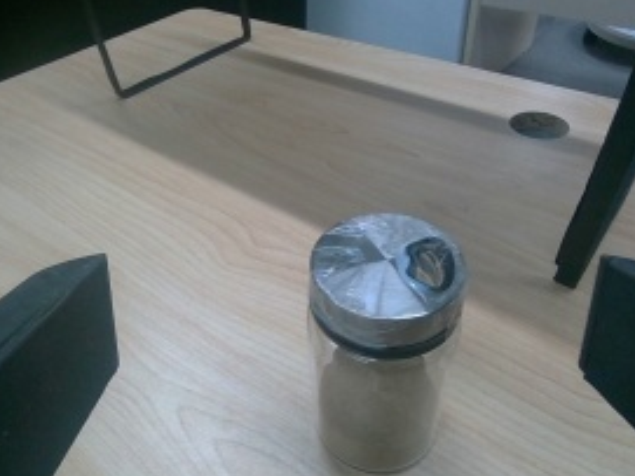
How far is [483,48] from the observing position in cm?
184.8

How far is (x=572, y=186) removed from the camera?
43.3 centimetres

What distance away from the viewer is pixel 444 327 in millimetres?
192

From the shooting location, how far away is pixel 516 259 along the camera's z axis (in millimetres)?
369

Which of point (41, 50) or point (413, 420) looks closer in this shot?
point (413, 420)

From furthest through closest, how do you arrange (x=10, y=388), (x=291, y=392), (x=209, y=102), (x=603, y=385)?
1. (x=209, y=102)
2. (x=291, y=392)
3. (x=603, y=385)
4. (x=10, y=388)

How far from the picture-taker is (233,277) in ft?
1.194

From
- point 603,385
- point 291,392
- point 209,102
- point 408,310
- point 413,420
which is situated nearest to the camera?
point 603,385

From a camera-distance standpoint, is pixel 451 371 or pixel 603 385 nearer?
pixel 603 385

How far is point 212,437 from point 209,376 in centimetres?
3.9

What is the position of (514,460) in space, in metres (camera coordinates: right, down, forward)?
(0.098, 0.112, 0.257)

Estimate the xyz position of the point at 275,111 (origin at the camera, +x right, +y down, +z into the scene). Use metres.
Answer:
(-0.046, -0.138, 0.556)

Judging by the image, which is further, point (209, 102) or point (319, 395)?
point (209, 102)

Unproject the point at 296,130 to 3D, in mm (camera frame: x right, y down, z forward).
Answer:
(-22, -110, 521)

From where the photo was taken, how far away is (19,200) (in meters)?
0.445

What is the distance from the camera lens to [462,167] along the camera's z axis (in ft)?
1.509

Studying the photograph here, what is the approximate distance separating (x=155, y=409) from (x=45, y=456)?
233 mm

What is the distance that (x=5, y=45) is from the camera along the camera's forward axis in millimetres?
744

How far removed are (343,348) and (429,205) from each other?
252 mm

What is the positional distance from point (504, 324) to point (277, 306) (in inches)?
5.74

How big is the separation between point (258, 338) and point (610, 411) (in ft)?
0.659

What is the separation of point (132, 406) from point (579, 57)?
228.3 cm

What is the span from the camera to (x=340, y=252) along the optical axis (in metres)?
0.204
